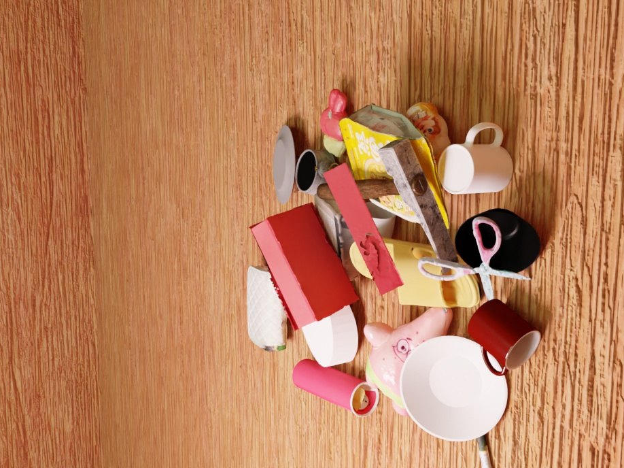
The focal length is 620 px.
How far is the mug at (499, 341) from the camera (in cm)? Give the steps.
Edge pixels: (473, 313), (527, 360)
Real size ≈ 10.9 cm
Size in the image = sqrt((527 - 473)^2 + (360 - 313)^2) = 72 px
Distance from the camera = focal length * real size / size in the image = 620 * 10.9 / 72 = 93.9 cm
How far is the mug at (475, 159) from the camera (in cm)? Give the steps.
Edge pixels: (437, 165), (513, 165)
Real size ≈ 11.5 cm
Size in the image = 513 - 437 = 76 px
Distance from the camera = focal length * real size / size in the image = 620 * 11.5 / 76 = 93.8 cm
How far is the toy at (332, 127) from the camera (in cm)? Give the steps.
Edge pixels: (336, 88), (332, 154)
Real size ≈ 13.3 cm
Size in the image = sqrt((336 - 332)^2 + (154 - 88)^2) = 66 px
Distance from the camera = focal length * real size / size in the image = 620 * 13.3 / 66 = 124.9 cm
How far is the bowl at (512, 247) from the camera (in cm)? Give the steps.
Edge pixels: (454, 241), (540, 241)
Real size ≈ 12.9 cm
Size in the image = 540 - 454 = 86 px
Distance from the camera = focal length * real size / size in the image = 620 * 12.9 / 86 = 93.0 cm
